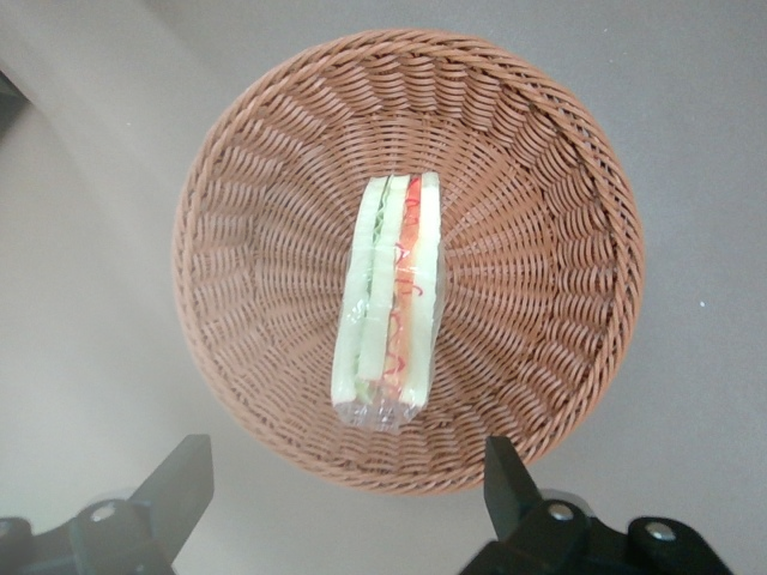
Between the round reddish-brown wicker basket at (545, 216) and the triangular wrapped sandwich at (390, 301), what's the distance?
5.4 inches
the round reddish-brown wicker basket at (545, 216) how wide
11.4 inches
